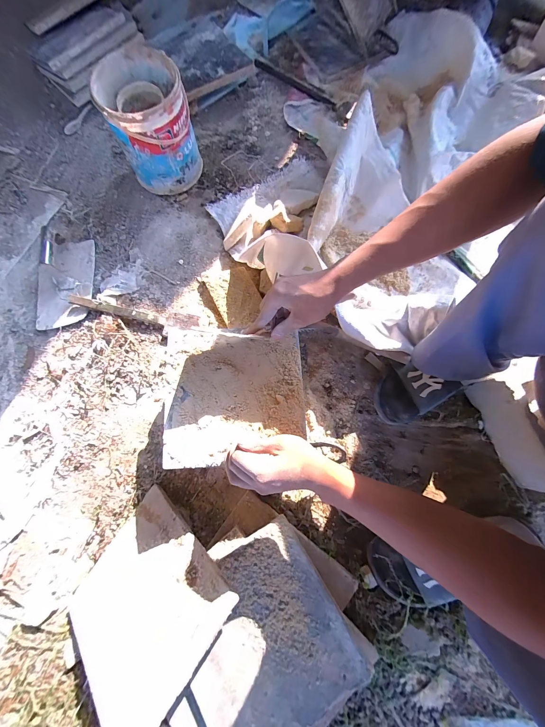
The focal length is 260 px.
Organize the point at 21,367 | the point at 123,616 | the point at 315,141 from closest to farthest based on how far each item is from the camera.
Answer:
the point at 123,616
the point at 21,367
the point at 315,141

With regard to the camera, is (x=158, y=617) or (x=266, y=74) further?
(x=266, y=74)

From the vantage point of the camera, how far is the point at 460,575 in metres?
0.26

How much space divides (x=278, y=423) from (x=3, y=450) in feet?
1.93

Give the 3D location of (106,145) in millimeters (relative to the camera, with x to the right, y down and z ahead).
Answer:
(-454, -595, 721)

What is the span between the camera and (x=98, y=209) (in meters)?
0.69

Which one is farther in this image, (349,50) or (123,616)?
(349,50)

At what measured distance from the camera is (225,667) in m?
0.40

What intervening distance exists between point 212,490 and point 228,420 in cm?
20.0

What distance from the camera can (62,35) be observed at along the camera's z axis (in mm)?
694

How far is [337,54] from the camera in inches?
30.00

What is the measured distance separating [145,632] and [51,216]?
0.93 meters

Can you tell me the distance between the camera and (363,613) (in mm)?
452

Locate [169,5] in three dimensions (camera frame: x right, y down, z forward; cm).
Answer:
(-32.0, -111.2, 82.0)

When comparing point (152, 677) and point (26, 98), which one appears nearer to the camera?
point (152, 677)

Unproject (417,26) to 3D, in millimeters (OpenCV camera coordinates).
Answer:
(411, -957, 750)

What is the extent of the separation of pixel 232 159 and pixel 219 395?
658 millimetres

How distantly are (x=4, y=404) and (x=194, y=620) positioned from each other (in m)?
0.59

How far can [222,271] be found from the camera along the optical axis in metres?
0.61

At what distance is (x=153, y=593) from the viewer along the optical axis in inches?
16.66

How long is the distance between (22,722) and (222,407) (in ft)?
2.02

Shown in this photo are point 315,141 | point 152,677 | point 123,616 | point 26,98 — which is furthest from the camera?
point 26,98

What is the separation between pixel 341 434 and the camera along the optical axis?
1.807 feet
